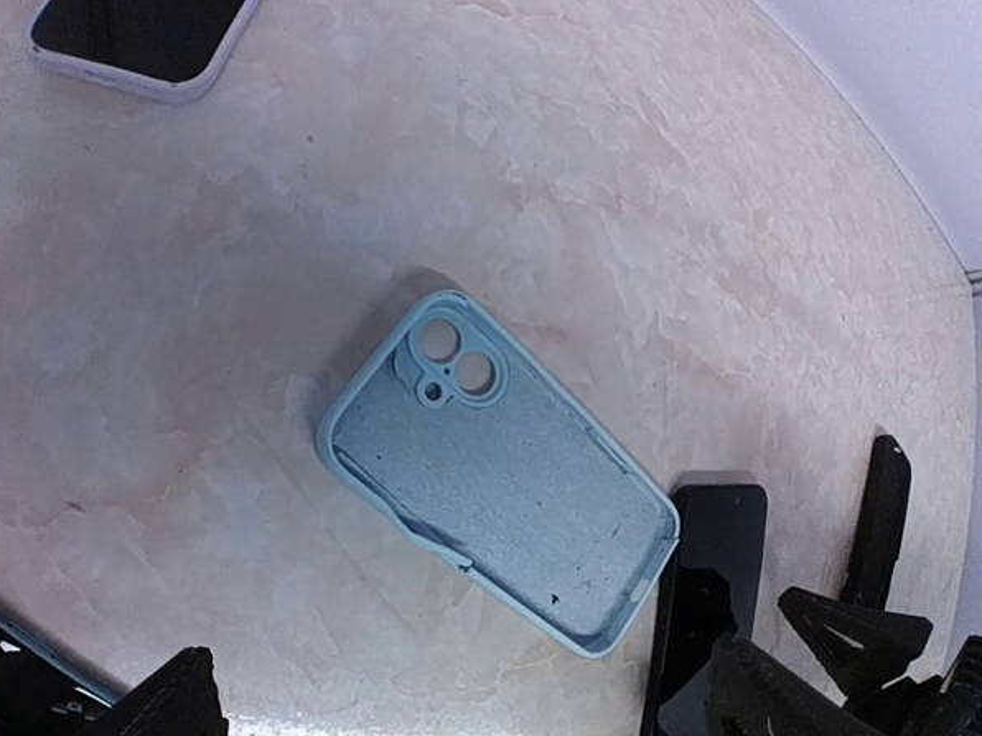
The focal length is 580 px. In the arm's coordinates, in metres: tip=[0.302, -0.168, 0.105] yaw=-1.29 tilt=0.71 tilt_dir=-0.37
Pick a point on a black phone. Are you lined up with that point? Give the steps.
Black phone: pixel (706, 611)
Where the gripper would land if it went straight down: (322, 574)
Offset right in the image ≈ 0.182 m
Offset up in the image ≈ -0.044 m
Image right, in the arm's axes = (cos(yaw), sin(yaw)) = (cos(-1.29), sin(-1.29)) = (0.277, -0.961)
Image up, in the arm's axes = (-sin(yaw), cos(yaw)) = (0.961, 0.277)
Move = offset right · image right + offset up · image up = 0.182 · (0.277, -0.961) + (-0.044) · (0.961, 0.277) = (0.008, -0.187) m
Goal = tip + move = (0.302, -0.168) + (0.008, -0.187) = (0.310, -0.355) m
Distance to move = √(0.008² + (-0.187)²) = 0.187 m
Lined up (within 0.02 m)? 0.187 ≥ 0.02, so no
